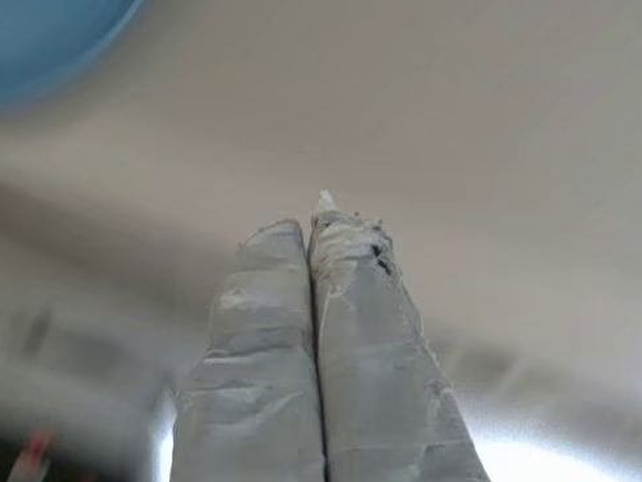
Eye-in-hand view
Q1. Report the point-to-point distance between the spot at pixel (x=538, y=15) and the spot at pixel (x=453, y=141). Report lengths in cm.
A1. approx. 6.3 centimeters

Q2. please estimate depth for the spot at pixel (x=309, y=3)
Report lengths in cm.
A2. approx. 36.7 centimeters

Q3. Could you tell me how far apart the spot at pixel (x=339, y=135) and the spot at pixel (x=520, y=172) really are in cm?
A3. approx. 7.6 centimeters

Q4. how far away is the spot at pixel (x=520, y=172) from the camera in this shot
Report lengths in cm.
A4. approx. 36.1 centimeters

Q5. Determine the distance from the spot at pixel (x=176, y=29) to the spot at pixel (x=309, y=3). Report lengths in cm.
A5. approx. 5.8 centimeters

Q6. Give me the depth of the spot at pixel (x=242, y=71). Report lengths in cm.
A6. approx. 36.3 centimeters

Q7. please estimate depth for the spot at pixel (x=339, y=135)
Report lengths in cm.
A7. approx. 36.1 centimeters

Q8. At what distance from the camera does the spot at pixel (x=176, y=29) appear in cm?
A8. approx. 36.5 centimeters

